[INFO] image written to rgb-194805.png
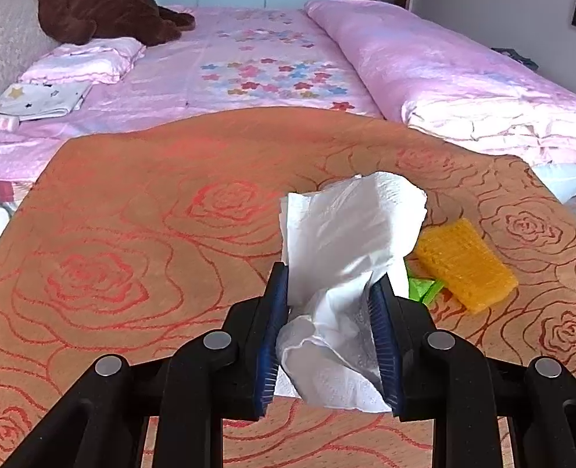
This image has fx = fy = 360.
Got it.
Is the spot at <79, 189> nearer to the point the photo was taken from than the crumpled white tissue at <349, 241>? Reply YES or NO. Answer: NO
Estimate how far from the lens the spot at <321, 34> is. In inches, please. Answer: 56.1
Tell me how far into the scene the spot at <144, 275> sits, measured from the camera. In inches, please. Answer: 9.5
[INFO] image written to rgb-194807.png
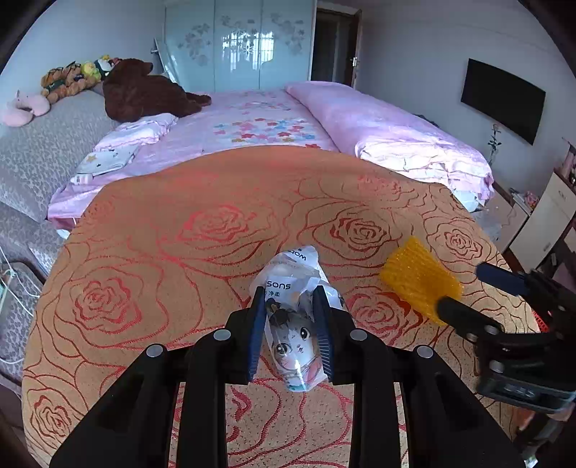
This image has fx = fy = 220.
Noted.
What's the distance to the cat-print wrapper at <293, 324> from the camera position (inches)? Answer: 4.1
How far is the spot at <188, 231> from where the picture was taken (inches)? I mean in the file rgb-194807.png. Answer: 8.0
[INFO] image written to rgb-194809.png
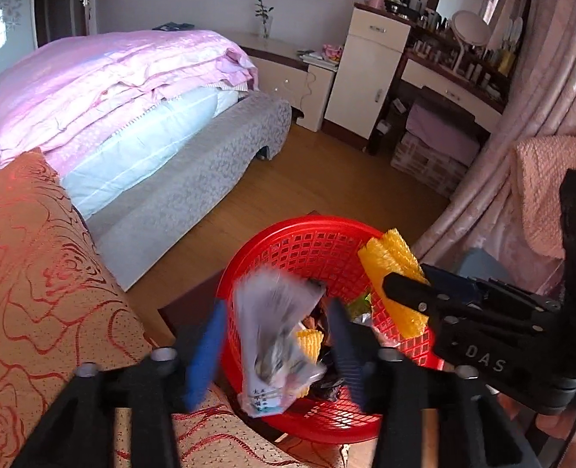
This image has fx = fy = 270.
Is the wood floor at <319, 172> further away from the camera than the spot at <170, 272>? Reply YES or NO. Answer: YES
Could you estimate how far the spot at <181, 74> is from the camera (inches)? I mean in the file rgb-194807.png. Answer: 93.4
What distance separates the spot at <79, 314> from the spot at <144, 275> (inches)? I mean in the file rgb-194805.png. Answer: 2.3
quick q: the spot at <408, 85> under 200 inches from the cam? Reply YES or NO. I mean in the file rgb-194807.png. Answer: YES
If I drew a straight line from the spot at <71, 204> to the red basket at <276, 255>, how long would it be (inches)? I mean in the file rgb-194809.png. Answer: 9.7
